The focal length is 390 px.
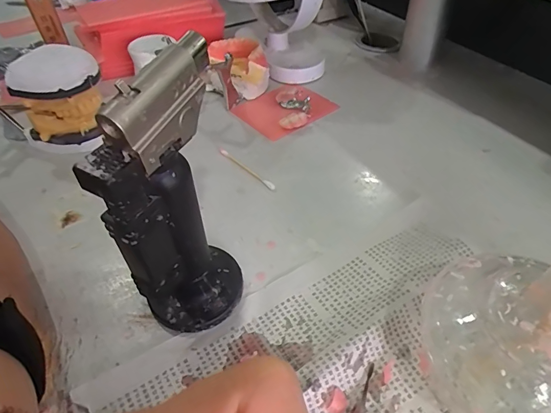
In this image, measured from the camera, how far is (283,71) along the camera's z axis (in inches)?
17.80

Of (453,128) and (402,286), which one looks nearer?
(402,286)

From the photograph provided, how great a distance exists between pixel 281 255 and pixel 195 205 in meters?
0.096

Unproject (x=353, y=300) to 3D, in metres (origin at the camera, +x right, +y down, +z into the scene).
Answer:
(0.050, 0.060, 0.247)

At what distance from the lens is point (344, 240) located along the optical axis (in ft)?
0.921

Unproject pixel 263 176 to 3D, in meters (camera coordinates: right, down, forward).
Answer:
(-0.010, -0.026, 0.335)

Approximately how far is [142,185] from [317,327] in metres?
0.138

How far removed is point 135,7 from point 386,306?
1.288ft

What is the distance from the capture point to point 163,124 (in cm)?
15.6

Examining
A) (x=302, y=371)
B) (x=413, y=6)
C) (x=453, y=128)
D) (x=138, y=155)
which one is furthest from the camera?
(x=413, y=6)

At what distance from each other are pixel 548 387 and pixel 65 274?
0.906 feet

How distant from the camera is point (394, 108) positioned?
420mm

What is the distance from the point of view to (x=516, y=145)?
0.365m

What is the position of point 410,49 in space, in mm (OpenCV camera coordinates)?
(166, -193, 479)

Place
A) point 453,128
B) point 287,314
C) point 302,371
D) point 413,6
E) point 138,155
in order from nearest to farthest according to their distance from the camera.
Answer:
point 138,155
point 302,371
point 287,314
point 453,128
point 413,6

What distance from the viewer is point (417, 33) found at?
46.7 cm

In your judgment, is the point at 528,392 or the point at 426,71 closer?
the point at 528,392

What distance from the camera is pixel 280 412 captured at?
7.6 cm

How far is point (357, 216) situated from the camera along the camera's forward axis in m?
0.299

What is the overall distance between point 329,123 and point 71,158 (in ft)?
0.820

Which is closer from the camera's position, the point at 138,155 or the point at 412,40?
the point at 138,155

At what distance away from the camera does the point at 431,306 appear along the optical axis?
18.7cm

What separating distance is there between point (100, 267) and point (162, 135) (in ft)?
0.505
